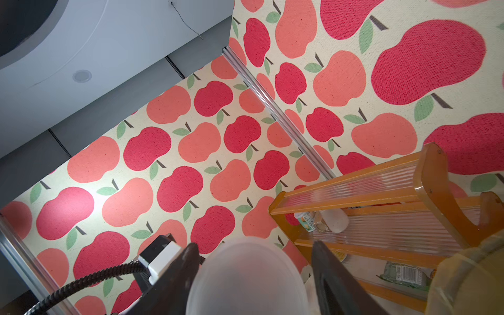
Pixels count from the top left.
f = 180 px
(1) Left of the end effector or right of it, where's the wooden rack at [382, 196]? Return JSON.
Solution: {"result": "right"}
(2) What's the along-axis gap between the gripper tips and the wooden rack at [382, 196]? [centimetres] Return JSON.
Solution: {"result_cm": 17.0}
